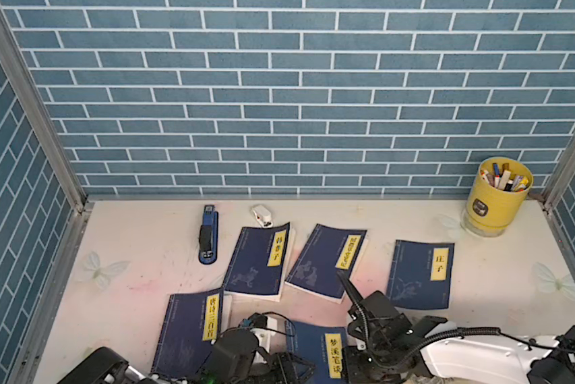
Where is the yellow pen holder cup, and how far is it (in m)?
(495, 196), 1.068 m
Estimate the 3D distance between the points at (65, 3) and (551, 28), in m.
0.903
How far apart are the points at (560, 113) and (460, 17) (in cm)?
34.8
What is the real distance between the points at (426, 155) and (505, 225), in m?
0.241
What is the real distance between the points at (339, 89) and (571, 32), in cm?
45.4
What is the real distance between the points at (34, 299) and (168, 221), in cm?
33.6
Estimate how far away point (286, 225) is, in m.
1.120
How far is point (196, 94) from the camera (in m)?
1.048
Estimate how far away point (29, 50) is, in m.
0.972
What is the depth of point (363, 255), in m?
1.112
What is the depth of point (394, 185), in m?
1.251
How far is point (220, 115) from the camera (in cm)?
108.5
